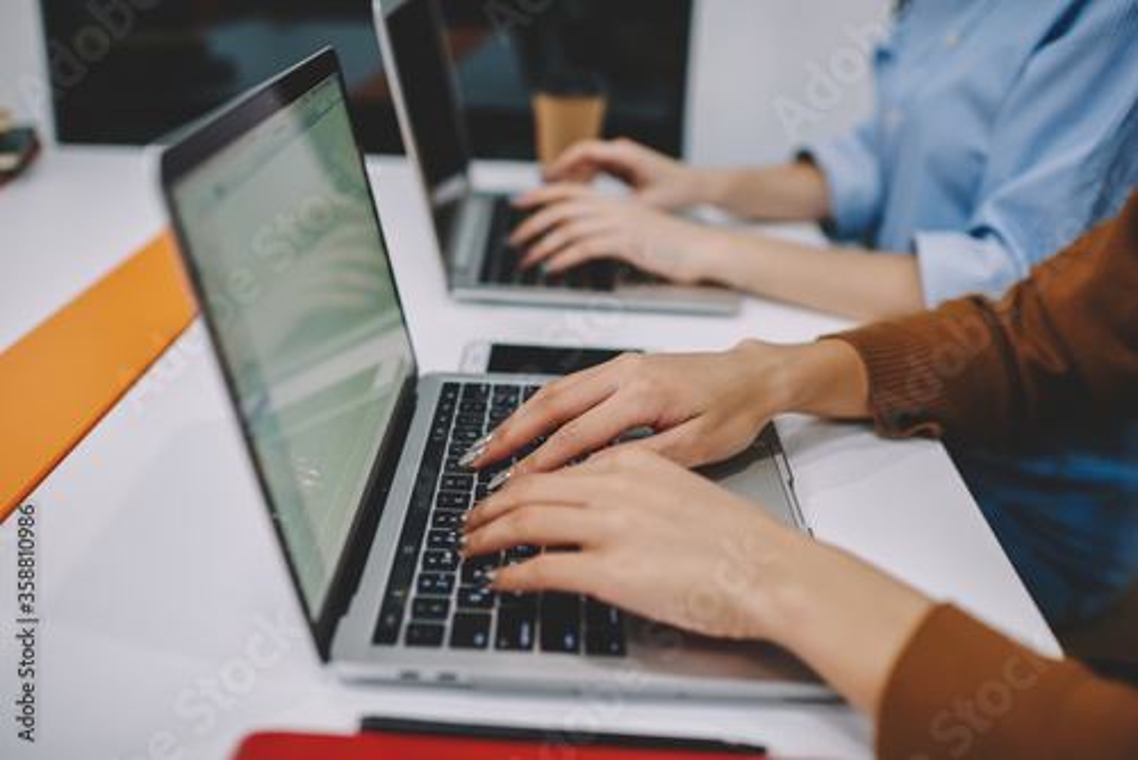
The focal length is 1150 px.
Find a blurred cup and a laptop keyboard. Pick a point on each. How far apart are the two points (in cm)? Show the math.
Blurred cup: at (567, 112), depth ≈ 98.8 cm
Laptop keyboard: at (456, 581), depth ≈ 54.8 cm
Gap across the image ≈ 33.1 cm
Depth gap = 98.8 − 54.8 = 44.0 cm
Straight-line distance = √(gap across the image² + depth gap²) = √(33.1² + 44.0²) = 55.1 cm
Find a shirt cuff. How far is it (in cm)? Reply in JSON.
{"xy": [966, 267], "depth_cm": 79.7}
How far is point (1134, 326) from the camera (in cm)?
67.8
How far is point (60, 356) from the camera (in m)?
0.733
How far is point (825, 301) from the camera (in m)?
0.819
